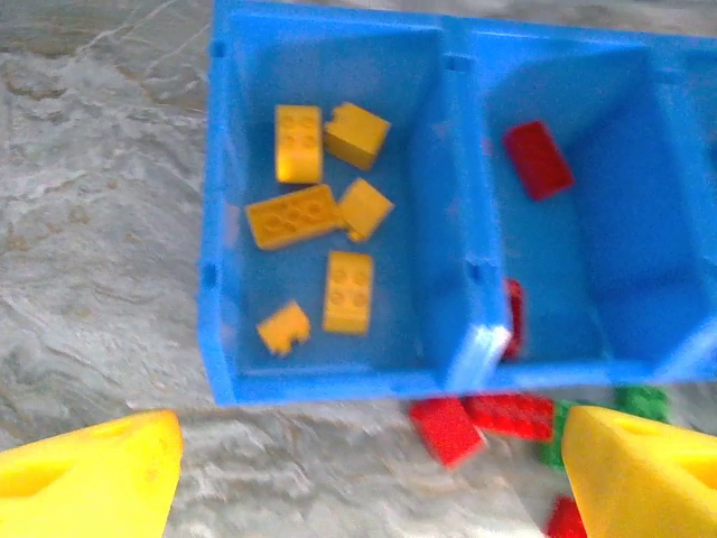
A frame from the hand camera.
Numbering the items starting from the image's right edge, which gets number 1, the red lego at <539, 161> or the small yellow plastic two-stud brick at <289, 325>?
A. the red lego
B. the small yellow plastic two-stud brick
A
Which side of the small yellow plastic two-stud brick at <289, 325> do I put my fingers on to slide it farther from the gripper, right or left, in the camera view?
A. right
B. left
A
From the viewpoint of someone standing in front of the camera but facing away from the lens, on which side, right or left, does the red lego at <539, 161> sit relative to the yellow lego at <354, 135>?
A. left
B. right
B
